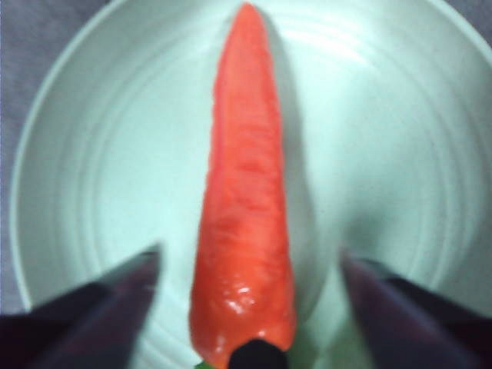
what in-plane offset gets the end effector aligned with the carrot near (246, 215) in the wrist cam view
0.002 m left, 0.019 m up
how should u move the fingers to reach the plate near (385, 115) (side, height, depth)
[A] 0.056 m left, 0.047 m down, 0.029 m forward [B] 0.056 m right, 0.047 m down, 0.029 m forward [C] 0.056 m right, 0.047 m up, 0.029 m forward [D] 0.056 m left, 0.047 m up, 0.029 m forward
[C]
